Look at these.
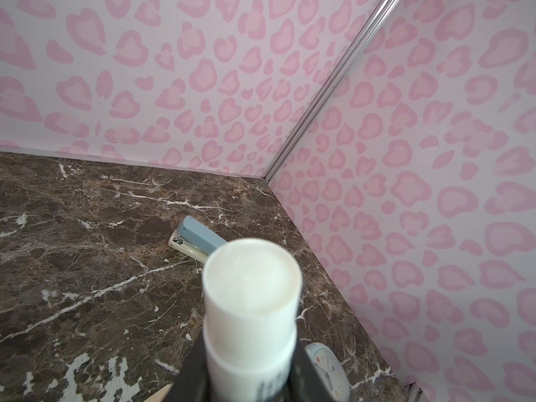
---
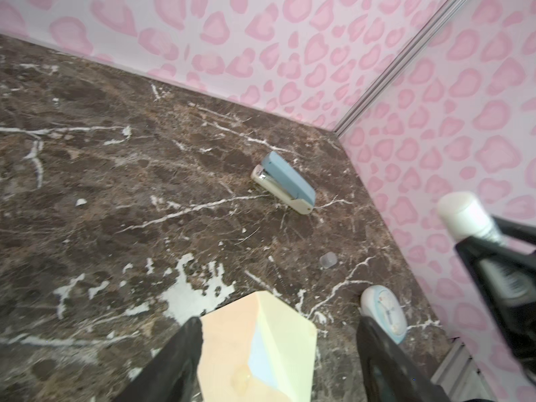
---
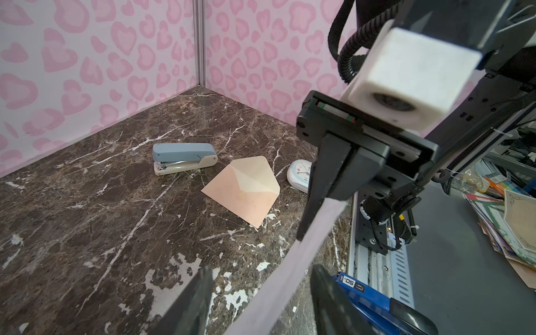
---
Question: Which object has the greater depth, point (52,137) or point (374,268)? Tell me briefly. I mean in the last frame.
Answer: Point (52,137), it's more distant.

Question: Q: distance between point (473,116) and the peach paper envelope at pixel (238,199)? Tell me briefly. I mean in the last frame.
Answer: Straight line: 45.6 centimetres.

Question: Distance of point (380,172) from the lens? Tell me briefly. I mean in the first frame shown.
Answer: Close to 68.2 centimetres.

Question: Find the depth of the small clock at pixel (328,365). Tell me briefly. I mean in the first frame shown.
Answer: The camera is 6.8 centimetres from the small clock at pixel (328,365).

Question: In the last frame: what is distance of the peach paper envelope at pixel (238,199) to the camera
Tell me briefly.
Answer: The depth is 45.0 centimetres.

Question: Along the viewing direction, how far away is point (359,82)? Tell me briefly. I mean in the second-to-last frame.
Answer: 73.3 centimetres, roughly.

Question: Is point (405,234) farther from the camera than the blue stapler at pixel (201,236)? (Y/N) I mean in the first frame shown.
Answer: Y

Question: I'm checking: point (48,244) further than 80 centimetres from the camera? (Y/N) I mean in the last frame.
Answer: N

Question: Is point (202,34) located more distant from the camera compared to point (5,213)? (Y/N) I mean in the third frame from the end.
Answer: Y

